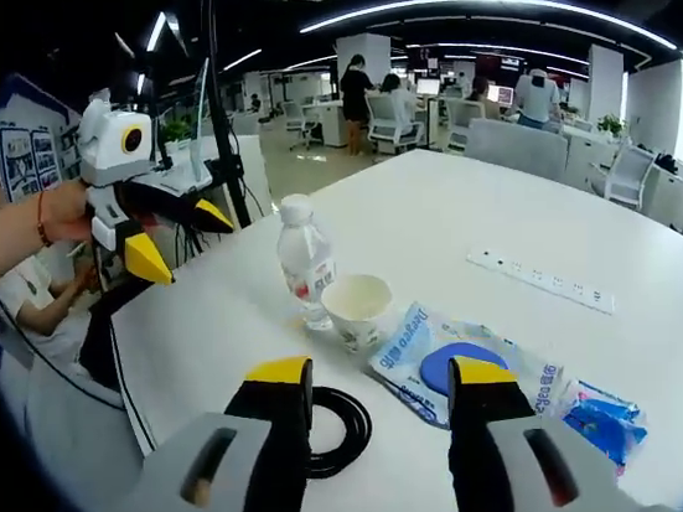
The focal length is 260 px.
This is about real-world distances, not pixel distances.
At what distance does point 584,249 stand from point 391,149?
3044mm

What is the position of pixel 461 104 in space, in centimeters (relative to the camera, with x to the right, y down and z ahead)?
(113.6, -148.0, 203.9)

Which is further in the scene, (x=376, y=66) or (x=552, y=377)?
(x=376, y=66)

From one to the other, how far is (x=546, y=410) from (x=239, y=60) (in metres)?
6.121

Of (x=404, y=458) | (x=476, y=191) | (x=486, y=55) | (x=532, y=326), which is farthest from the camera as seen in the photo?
(x=486, y=55)

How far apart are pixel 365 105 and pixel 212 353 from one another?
335.5 cm

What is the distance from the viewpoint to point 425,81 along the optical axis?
2.808 metres

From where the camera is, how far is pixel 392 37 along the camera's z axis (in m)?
4.329

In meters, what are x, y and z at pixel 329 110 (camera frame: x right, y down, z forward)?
(-0.262, -2.365, 3.824)

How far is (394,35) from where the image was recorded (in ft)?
14.075

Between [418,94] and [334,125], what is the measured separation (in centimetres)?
154.5

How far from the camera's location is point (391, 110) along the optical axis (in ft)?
8.214

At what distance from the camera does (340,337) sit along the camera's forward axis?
0.296 meters

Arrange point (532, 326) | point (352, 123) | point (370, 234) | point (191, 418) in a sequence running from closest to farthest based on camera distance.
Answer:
point (191, 418), point (532, 326), point (370, 234), point (352, 123)

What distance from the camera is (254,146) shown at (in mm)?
1863

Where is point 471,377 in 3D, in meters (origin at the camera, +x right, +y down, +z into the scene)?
(0.046, 0.045, 0.079)

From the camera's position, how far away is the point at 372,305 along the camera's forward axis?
27.2cm

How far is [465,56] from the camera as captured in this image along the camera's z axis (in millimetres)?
3933

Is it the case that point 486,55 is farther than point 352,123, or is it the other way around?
point 352,123

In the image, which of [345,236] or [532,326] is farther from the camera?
[345,236]

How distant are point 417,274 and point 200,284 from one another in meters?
0.389

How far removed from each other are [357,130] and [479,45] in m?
3.784

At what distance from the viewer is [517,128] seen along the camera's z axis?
774 millimetres
